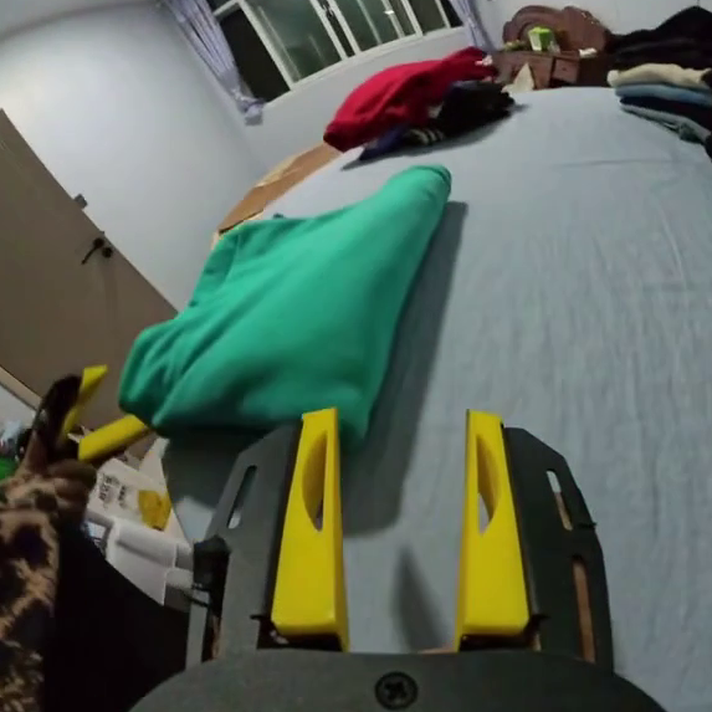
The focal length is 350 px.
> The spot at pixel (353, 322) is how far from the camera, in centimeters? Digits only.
25.7
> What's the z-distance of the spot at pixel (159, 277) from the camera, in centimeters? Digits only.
227.7
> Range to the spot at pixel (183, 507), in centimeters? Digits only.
30.1
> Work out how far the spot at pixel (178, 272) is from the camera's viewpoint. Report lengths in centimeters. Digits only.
239.7
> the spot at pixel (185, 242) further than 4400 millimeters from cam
no
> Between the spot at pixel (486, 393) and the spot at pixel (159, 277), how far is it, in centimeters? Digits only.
259.2
